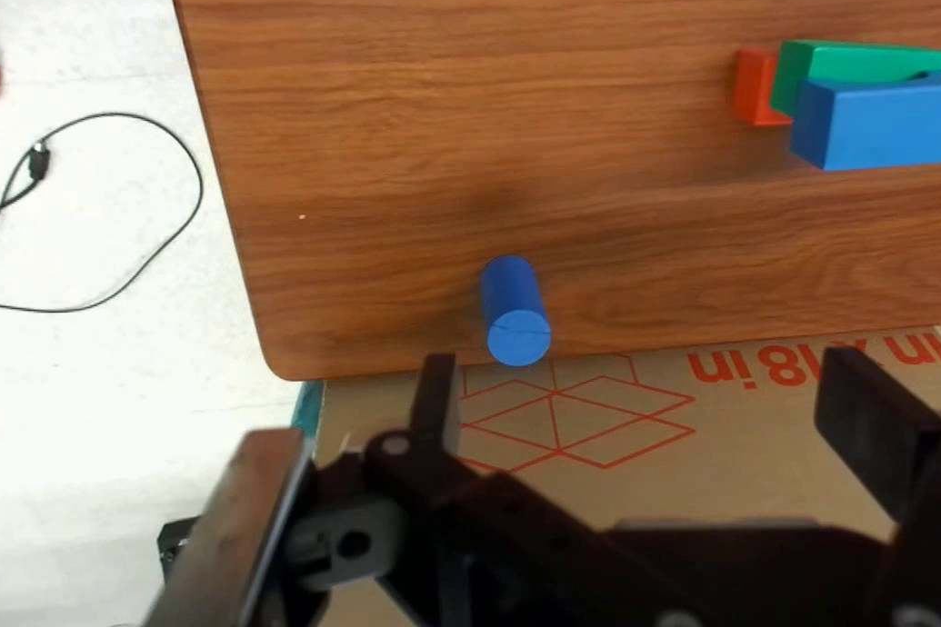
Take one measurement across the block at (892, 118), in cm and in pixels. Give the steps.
Real span ≈ 3.0 cm
Opposite edges: (890, 83), (895, 165)
Span in pixels = sqrt((895 - 890)^2 + (165 - 83)^2) = 82 px
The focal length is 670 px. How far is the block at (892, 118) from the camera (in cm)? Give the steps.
Depth = focal length * real span / span in pixels = 670 * 3.0 / 82 = 24.5 cm
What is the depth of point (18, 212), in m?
1.020
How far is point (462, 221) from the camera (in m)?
0.332
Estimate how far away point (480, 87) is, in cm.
30.4
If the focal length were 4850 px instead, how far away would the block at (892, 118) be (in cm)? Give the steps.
Depth = focal length * real span / span in pixels = 4850 * 3.0 / 82 = 177.4 cm
